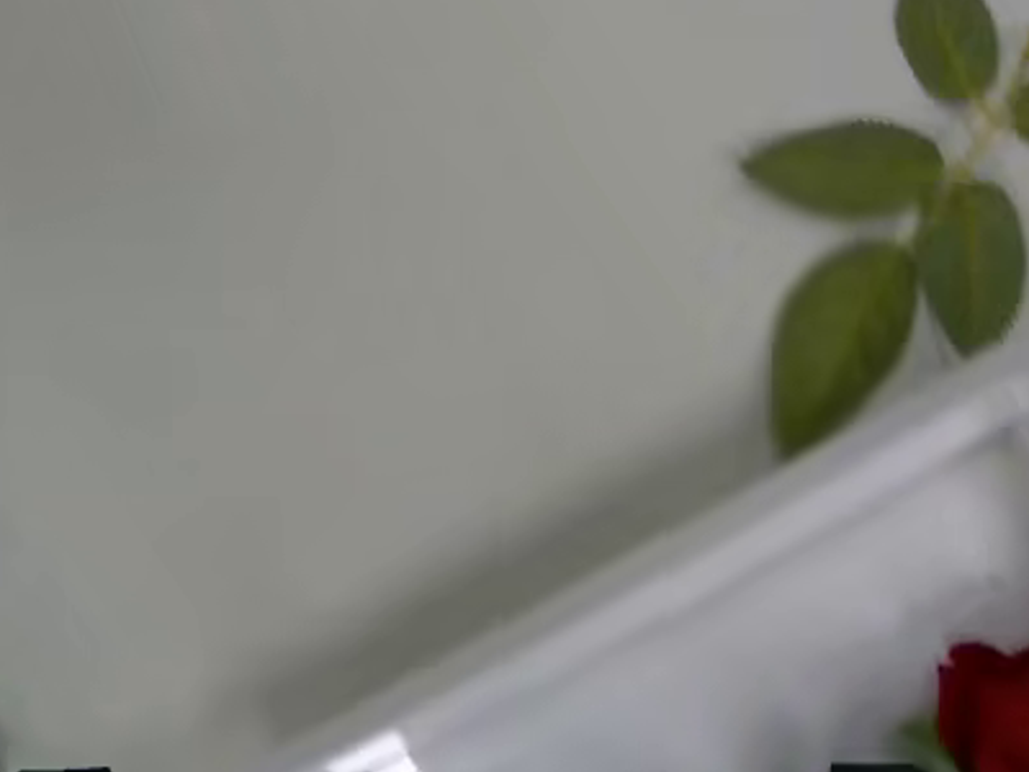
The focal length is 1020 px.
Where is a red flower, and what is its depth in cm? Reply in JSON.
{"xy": [1014, 732], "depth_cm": 29.7}
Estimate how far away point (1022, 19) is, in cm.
31.2
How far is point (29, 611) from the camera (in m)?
0.406
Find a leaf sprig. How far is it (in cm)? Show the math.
Location: (963, 245)
Edges: (788, 136), (1010, 327)
Size in the image = √((1010 - 788)² + (327 - 136)²) = 293 px
Physical size ≈ 9.4 cm
Depth = focal length · physical size / size in the image = 1020 · 9.4 / 293 = 32.7 cm
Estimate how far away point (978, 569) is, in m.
0.331
